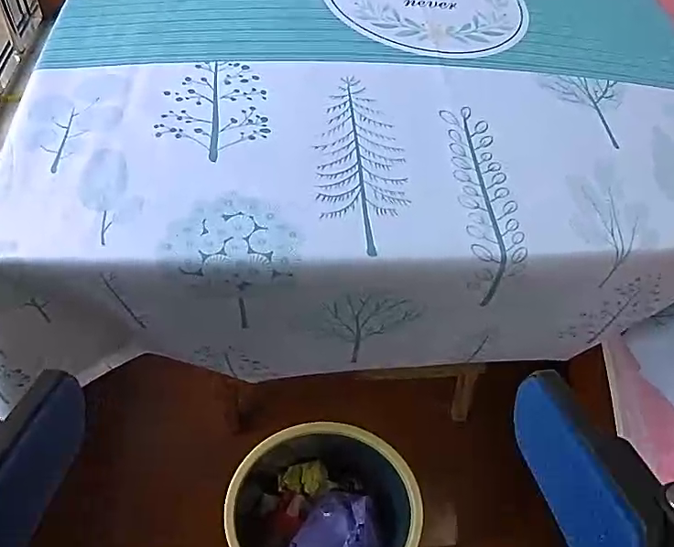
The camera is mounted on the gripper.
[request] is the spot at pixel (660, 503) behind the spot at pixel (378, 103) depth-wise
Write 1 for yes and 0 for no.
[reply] 0
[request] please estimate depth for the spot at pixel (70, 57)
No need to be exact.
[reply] Seen from the camera, the spot at pixel (70, 57) lies at a depth of 0.42 m.
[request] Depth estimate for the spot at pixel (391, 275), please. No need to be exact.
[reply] In this image, the depth of the spot at pixel (391, 275) is roughly 0.35 m.
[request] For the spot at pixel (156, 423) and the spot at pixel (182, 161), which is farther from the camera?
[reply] Given the spot at pixel (156, 423) and the spot at pixel (182, 161), the farther one from the lens is the spot at pixel (156, 423).
